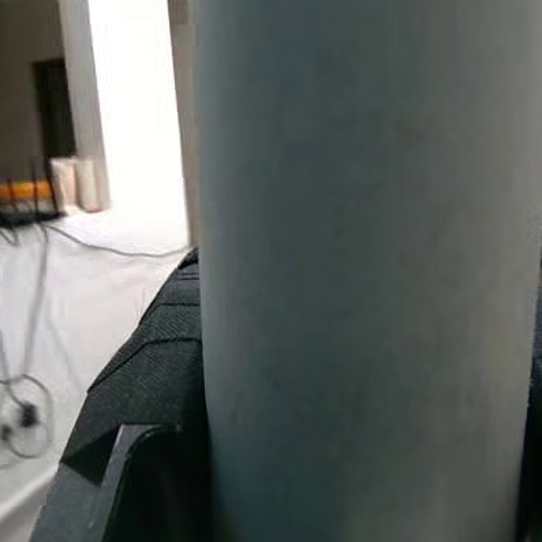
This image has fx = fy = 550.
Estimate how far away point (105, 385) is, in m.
0.066
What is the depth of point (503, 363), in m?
0.058
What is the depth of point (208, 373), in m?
0.061
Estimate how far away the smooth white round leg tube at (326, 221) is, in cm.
5.8
